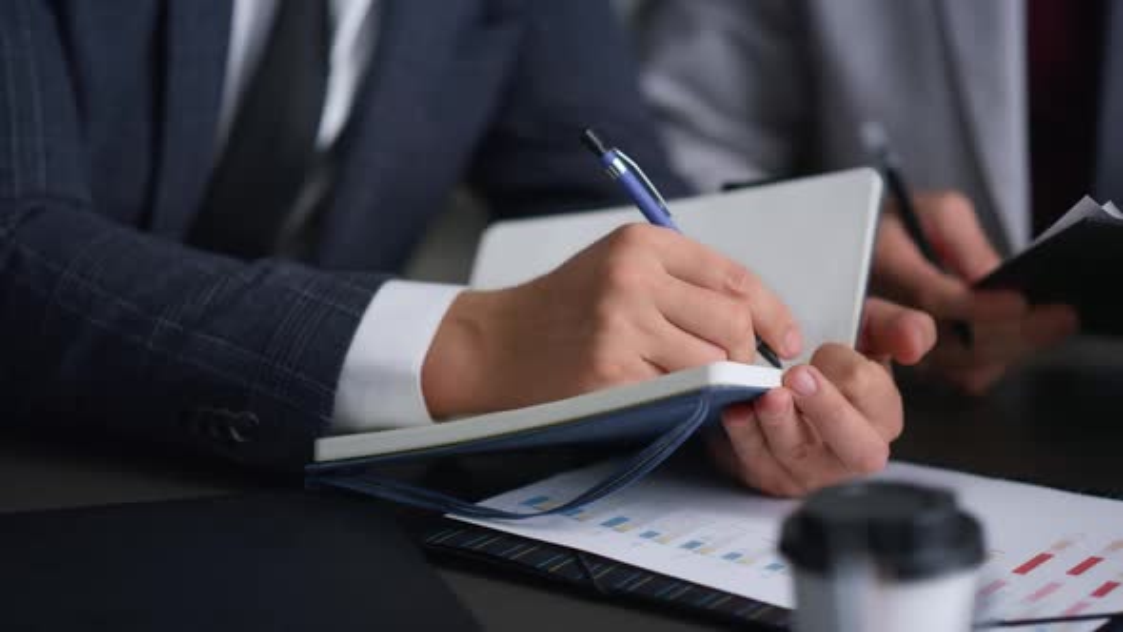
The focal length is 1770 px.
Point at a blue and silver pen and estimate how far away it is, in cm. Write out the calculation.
Location: (648, 200)
Edge pixels: (589, 130), (781, 366)
Size in pixels = sqrt((781 - 589)^2 + (366 - 130)^2) = 304 px
Physical size: about 11.4 cm
Distance = focal length * physical size / size in pixels = 1770 * 11.4 / 304 = 66.4 cm
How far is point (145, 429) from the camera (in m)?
0.693
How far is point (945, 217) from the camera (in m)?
0.866
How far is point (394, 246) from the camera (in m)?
0.937
